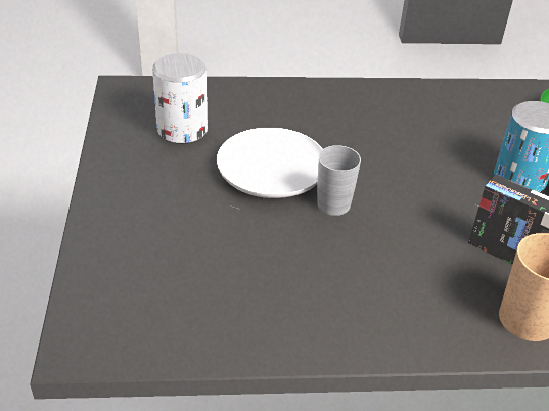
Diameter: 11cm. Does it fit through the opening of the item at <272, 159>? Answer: Yep.
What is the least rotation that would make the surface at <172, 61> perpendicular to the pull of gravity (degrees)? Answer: 0
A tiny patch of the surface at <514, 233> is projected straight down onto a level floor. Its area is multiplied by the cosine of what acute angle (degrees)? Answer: 90
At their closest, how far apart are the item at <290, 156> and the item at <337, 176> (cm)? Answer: 1
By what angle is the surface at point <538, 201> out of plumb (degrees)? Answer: 89
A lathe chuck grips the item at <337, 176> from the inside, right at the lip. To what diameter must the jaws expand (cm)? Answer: 5
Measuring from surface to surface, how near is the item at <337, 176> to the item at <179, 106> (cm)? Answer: 20
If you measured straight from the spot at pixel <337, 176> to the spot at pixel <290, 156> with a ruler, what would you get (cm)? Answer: 15
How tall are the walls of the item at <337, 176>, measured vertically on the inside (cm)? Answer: 7
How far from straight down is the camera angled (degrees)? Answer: 50
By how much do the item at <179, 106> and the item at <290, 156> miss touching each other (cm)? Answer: 5
